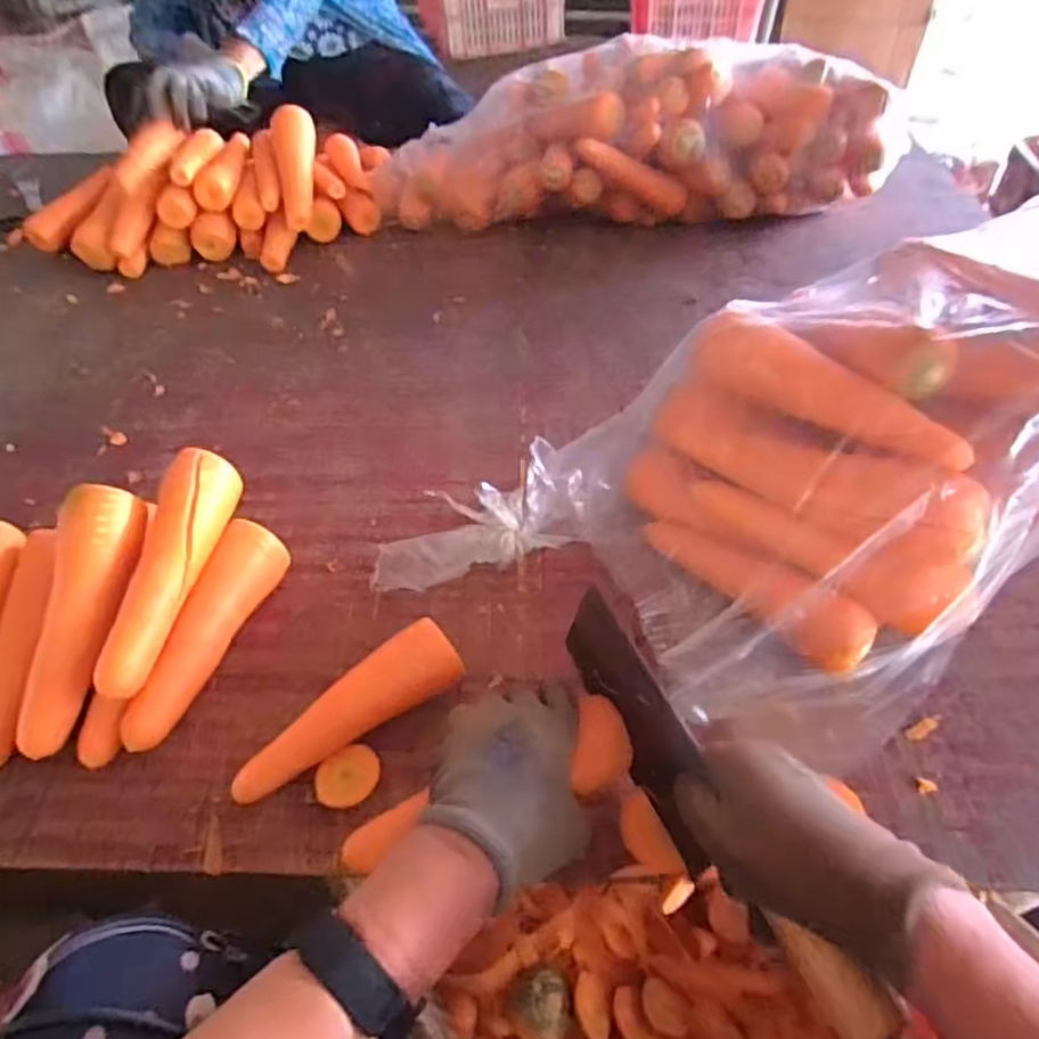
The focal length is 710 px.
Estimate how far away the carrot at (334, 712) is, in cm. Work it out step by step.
Opposite edges: (231, 789), (451, 641)
True span ≈ 18.7 cm
Span in pixels = √((451 - 231)² + (789 - 641)²) = 265 px
Distance = focal length × true span / span in pixels = 710 × 18.7 / 265 = 50.1 cm
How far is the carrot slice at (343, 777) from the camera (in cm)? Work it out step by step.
Opposite edges: (313, 777), (380, 777)
True span ≈ 4.6 cm
Span in pixels = 380 - 313 = 67 px
Distance = focal length × true span / span in pixels = 710 × 4.6 / 67 = 48.7 cm
